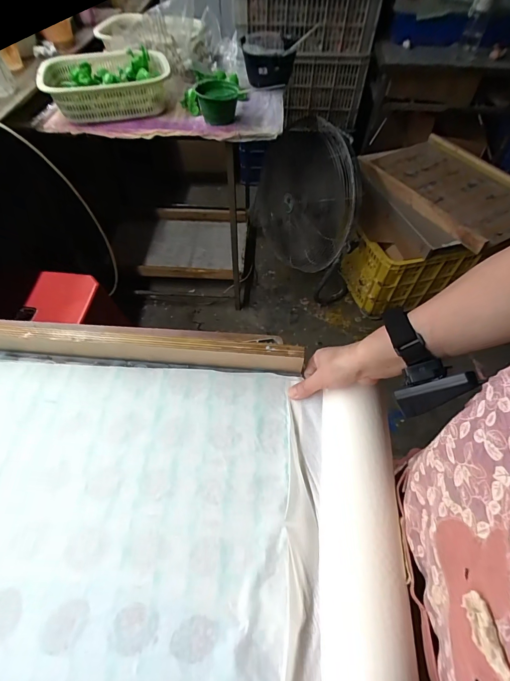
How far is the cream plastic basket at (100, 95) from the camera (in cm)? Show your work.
Edge pixels: (36, 87), (170, 75)
True span ≈ 34.1 cm
Span in the image = sqrt((170 - 36)^2 + (87 - 75)^2) = 135 px
Focal length ≈ 340 px
Depth = focal length * true span / span in the image = 340 * 34.1 / 135 = 85.9 cm
